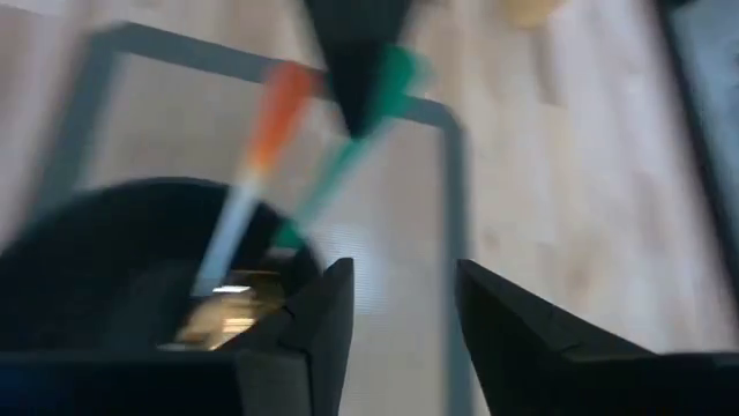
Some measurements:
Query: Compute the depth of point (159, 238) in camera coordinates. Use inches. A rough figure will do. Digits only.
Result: 8
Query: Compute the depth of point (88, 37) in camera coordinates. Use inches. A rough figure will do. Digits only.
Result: 10
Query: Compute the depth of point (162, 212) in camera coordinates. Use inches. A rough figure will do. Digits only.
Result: 8
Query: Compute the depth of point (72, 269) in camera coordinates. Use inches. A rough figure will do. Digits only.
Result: 7
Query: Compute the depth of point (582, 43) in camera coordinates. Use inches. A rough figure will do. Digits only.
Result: 17
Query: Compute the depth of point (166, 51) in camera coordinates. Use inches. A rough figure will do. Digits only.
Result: 10
